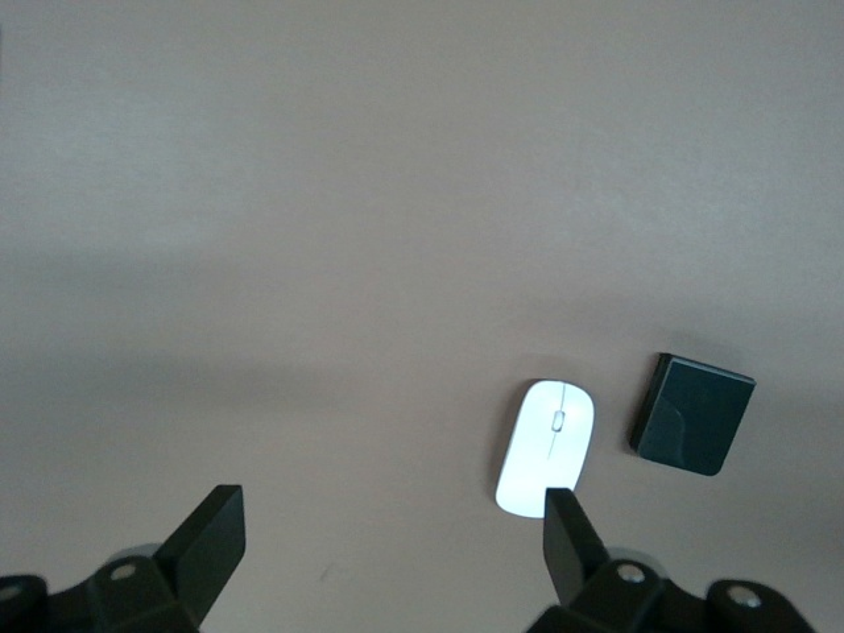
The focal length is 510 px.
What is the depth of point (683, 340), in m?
0.39
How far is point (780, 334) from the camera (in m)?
0.40
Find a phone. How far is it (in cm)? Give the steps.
Pixel: (693, 414)
Edges: (671, 466), (708, 366)
Size in the image = √((708 - 671)² + (466 - 366)²) = 107 px
Actual size ≈ 8.3 cm
Distance = focal length · actual size / size in the image = 510 · 8.3 / 107 = 39.6 cm
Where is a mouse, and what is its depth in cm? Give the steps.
Pixel: (546, 443)
Edges: (527, 517), (567, 383)
Size in the image = √((567 - 527)² + (517 - 383)²) = 140 px
Actual size ≈ 10.9 cm
Distance = focal length · actual size / size in the image = 510 · 10.9 / 140 = 39.7 cm
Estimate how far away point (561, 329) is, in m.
0.39
